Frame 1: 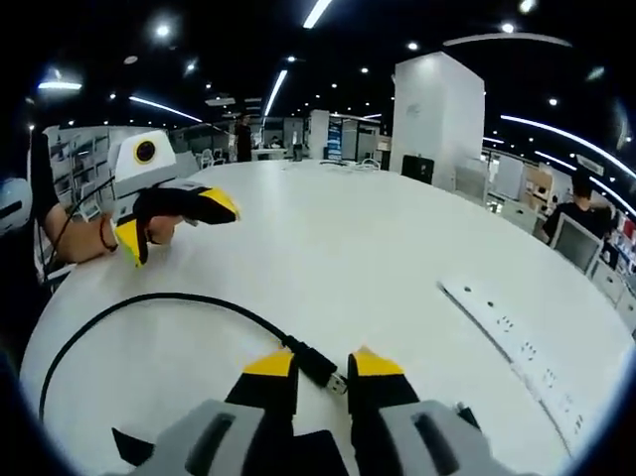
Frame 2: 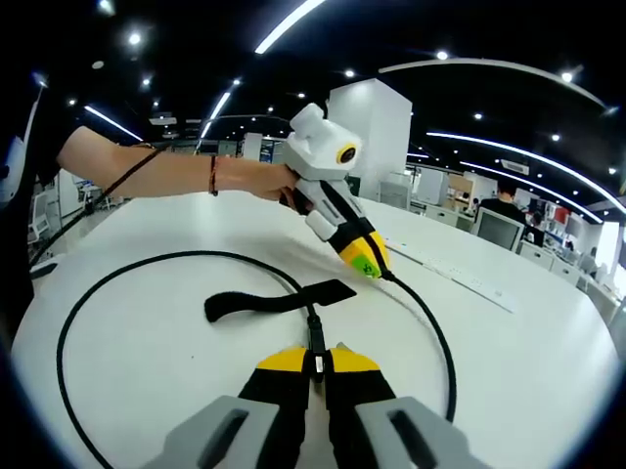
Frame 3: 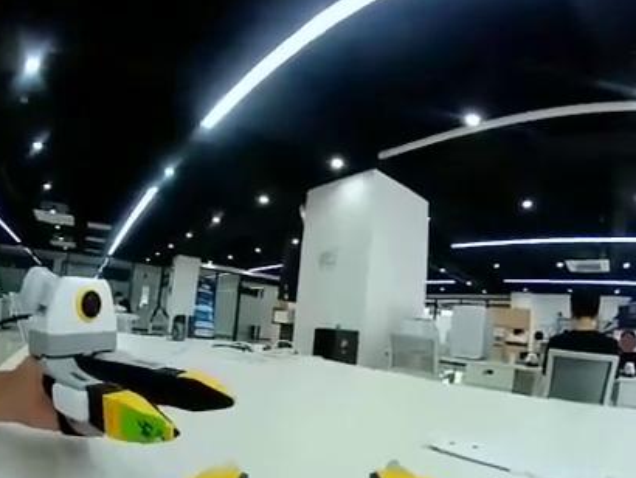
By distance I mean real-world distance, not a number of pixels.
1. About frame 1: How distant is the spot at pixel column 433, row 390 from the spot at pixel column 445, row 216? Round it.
0.45 metres.
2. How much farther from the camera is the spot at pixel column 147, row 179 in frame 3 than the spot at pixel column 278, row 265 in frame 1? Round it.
3.72 metres.
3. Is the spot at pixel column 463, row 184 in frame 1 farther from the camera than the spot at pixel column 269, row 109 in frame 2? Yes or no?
No.
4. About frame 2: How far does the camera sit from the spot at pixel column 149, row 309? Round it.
0.12 metres.
